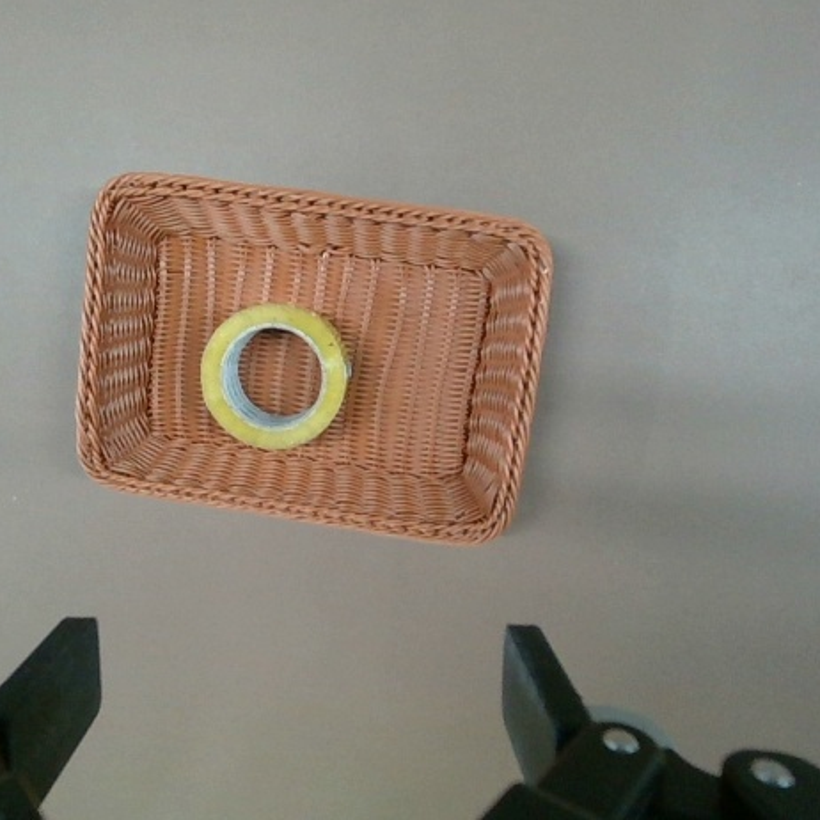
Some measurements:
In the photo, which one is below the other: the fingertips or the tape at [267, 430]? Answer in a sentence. The fingertips appear below the tape at [267, 430] in the photo.
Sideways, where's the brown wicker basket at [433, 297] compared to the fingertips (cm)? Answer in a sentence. With respect to the gripper tips, the lateral displacement of the brown wicker basket at [433, 297] is 8.1 cm right.
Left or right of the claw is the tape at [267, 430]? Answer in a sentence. Relative to the gripper, the tape at [267, 430] is on the left.
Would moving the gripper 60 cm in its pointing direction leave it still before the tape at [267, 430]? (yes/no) No
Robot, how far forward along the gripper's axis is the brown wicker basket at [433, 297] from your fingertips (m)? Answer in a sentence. The axial distance from the jaws to the brown wicker basket at [433, 297] is 0.411 m.
